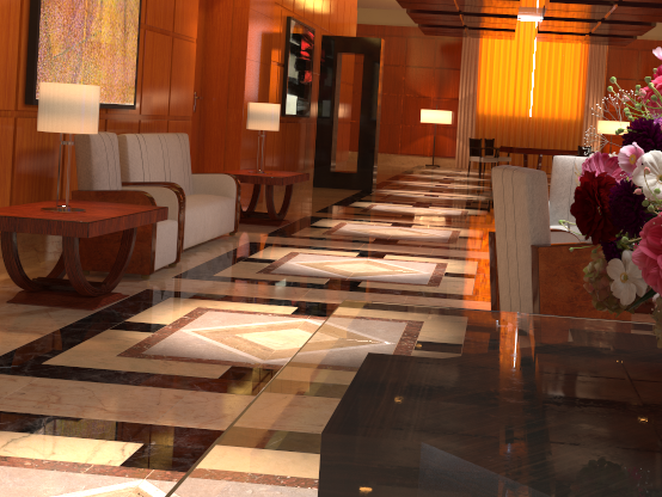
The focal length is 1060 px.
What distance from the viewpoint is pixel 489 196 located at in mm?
17624

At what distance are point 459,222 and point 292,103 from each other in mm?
4198

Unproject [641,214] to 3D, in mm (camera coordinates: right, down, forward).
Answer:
(458, -49, 1538)

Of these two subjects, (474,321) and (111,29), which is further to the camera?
(111,29)

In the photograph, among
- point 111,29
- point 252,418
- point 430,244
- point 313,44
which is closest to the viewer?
point 252,418

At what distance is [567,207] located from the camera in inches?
349

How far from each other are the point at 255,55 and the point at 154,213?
6507 millimetres

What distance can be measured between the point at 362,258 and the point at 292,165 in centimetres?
765

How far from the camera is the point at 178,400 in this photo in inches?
173

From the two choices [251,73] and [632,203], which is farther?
[251,73]

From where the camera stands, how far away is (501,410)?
164 cm

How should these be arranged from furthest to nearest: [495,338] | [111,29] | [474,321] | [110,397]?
[111,29] → [110,397] → [474,321] → [495,338]

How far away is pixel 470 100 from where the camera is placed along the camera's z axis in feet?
92.1

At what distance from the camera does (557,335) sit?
7.37 ft

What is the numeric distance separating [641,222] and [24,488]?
241 centimetres

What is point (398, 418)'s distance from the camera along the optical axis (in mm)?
1572

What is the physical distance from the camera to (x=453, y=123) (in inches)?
1116

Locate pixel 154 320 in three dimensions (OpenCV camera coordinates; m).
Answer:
(-0.96, 0.39, 5.96)

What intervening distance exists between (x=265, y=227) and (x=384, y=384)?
9.22 m

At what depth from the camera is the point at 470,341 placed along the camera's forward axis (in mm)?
2142

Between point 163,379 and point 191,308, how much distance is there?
5.43 feet

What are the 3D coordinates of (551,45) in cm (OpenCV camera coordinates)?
(587, -539, 2757)

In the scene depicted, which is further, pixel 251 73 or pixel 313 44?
pixel 313 44
